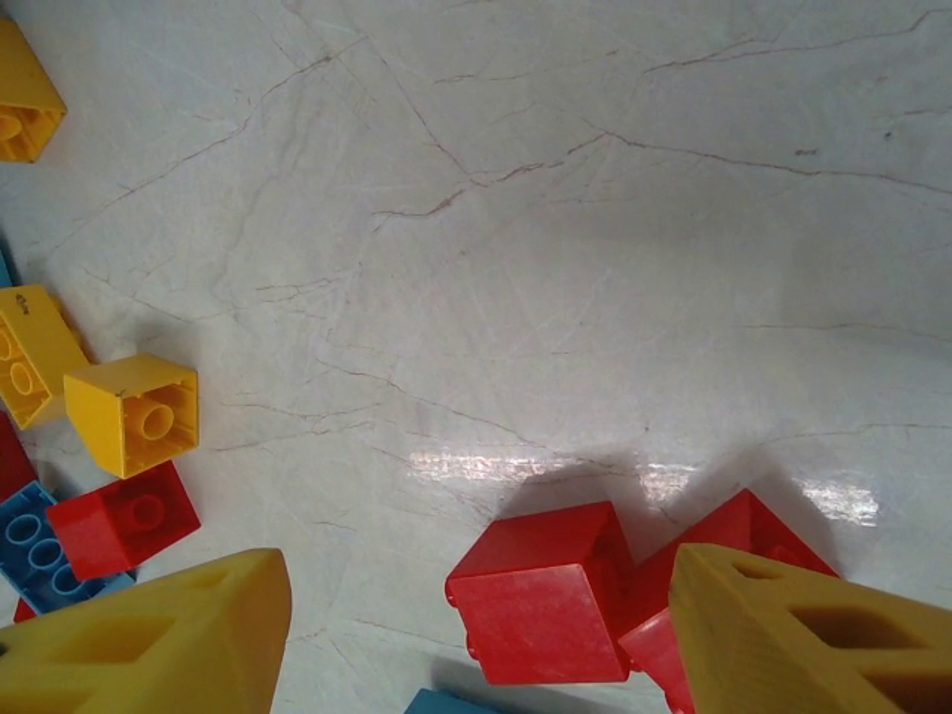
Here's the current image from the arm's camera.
Input: Determine which of the long blue lego at (34, 565) and the red lego at (113, 527) is closer to the gripper's fingertips and name it.
Output: The red lego.
Input: Toward which side of the image, left or right, must the yellow brick at (134, 405) move to be horizontally centred?
Output: Right.
Input: Moving forward 20 centimeters, would the gripper's fingertips stop short of the yellow brick at (134, 405)? (Y/N)
Output: N.
